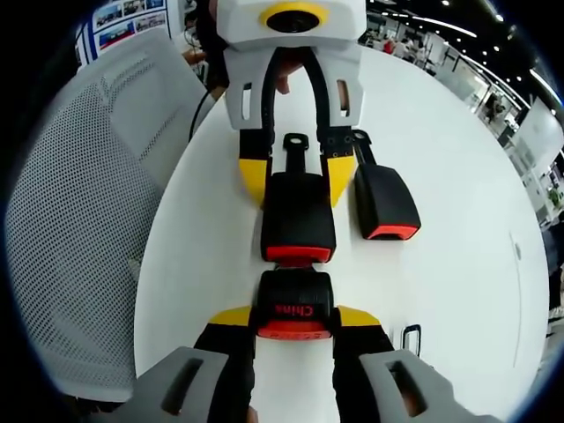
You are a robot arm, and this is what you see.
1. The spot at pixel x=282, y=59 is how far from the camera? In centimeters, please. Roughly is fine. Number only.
11
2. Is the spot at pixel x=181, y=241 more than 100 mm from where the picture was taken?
Yes
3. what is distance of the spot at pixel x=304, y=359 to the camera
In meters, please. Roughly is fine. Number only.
0.11
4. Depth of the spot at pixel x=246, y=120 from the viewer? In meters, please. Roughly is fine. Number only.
0.12
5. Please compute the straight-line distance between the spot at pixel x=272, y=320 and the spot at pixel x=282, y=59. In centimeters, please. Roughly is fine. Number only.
19
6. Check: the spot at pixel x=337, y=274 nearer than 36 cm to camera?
Yes
